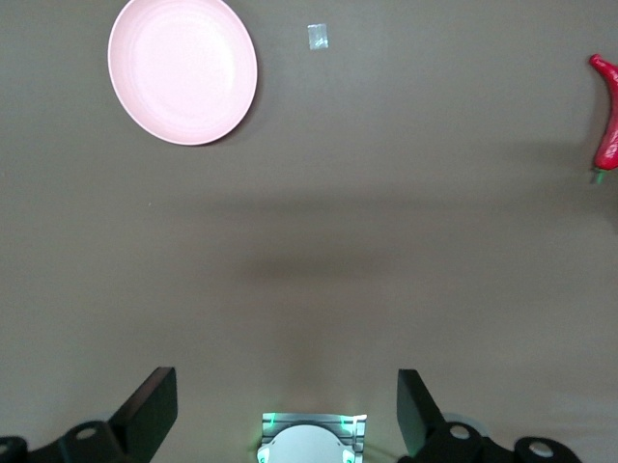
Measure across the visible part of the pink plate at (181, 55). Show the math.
Actual size ≈ 19.6 cm
Opposite edges: (109, 72), (256, 72)
Apparent size = 256 - 109 = 147 px
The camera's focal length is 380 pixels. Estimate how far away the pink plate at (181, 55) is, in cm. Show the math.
Distance from the camera = focal length * actual size / apparent size = 380 * 19.6 / 147 = 50.7 cm
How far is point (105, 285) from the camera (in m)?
0.618
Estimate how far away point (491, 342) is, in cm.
63.4
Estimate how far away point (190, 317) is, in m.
0.629
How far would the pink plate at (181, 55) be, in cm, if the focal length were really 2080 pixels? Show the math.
Distance from the camera = focal length * actual size / apparent size = 2080 * 19.6 / 147 = 277.3 cm
